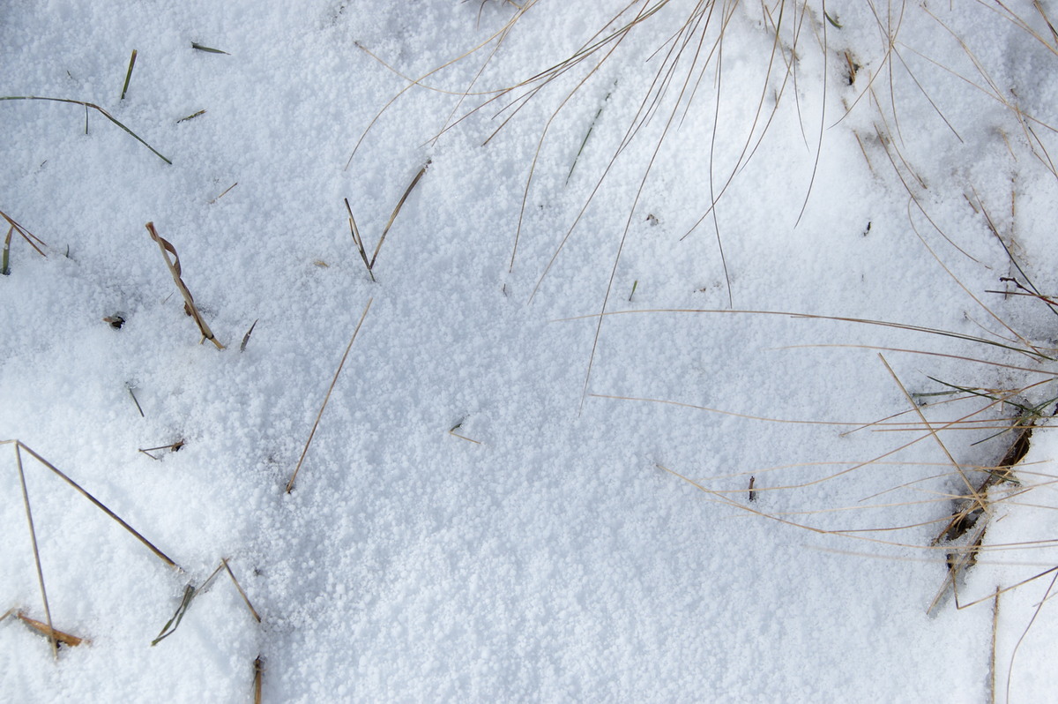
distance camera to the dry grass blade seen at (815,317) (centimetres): 40.0
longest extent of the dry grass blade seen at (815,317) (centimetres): 26.0
